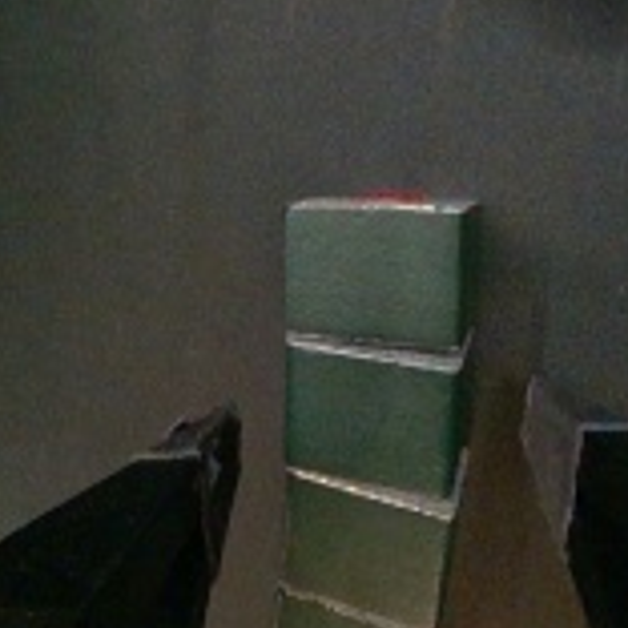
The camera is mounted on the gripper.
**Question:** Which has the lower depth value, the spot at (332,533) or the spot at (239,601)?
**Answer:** the spot at (332,533)

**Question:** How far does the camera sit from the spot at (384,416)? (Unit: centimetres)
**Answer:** 11.7 cm

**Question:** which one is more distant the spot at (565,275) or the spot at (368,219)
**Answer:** the spot at (565,275)

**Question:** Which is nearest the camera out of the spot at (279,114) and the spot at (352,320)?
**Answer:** the spot at (352,320)

